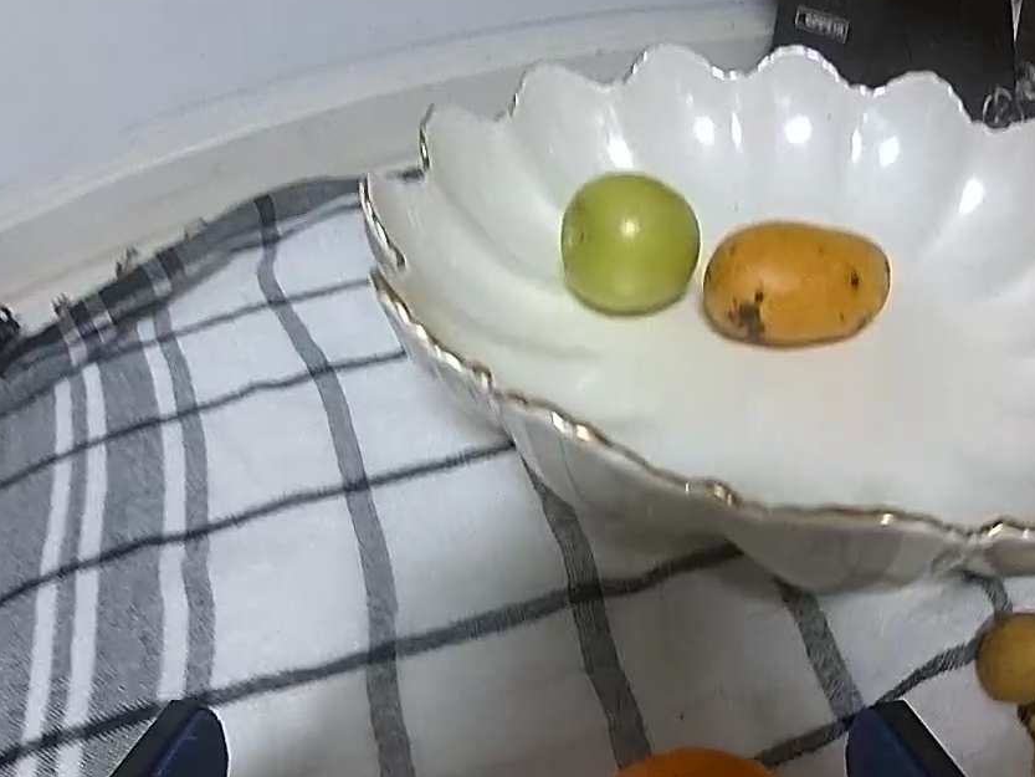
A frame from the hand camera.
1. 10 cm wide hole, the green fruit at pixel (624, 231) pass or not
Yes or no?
Yes.
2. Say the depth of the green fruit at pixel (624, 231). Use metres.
About 0.238 m.
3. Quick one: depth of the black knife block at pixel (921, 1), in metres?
About 0.318 m.
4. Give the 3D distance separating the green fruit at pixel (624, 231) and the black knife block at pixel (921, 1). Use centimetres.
About 27.3 cm.
